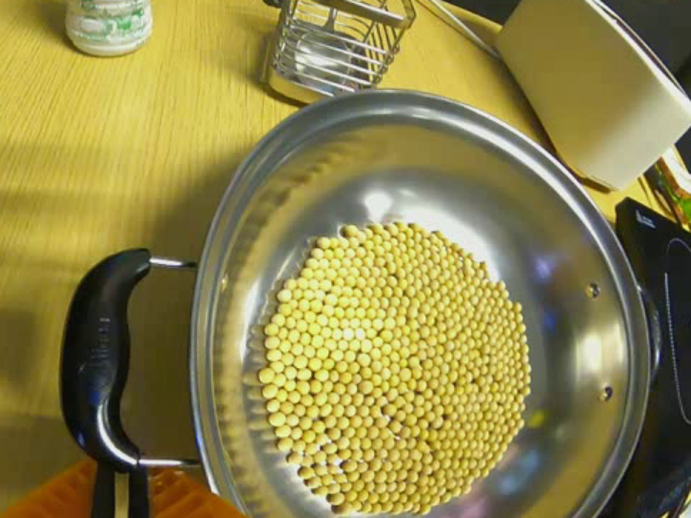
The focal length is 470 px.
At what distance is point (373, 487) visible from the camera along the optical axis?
0.663 ft

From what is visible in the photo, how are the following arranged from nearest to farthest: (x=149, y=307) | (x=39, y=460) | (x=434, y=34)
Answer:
(x=39, y=460) < (x=149, y=307) < (x=434, y=34)

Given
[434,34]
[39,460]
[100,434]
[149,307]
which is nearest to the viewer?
[100,434]

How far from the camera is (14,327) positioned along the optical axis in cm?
16.4

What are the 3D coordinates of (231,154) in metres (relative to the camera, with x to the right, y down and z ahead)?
(-0.065, -0.070, 0.264)

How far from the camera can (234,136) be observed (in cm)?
27.2

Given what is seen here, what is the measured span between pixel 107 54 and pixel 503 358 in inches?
13.52

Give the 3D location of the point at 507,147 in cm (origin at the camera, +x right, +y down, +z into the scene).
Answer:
(10.5, -7.0, 25.9)

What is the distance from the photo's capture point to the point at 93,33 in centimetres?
24.3

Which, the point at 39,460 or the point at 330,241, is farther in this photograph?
the point at 330,241

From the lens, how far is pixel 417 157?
0.258m

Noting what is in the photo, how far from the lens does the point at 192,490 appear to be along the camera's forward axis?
0.351 ft

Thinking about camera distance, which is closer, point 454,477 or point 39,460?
point 39,460

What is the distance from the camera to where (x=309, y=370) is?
0.211 meters

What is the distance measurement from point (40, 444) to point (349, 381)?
145mm

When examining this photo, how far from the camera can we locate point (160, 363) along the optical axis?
0.624 feet

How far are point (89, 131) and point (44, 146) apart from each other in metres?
0.029

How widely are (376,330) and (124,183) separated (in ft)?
0.527

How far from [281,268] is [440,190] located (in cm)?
11.8

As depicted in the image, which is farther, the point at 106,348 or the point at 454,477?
the point at 454,477

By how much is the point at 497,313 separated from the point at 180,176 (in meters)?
0.214

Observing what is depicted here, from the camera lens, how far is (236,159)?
26.3 cm

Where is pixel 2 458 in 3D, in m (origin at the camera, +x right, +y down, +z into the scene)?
(-0.132, 0.101, 0.137)
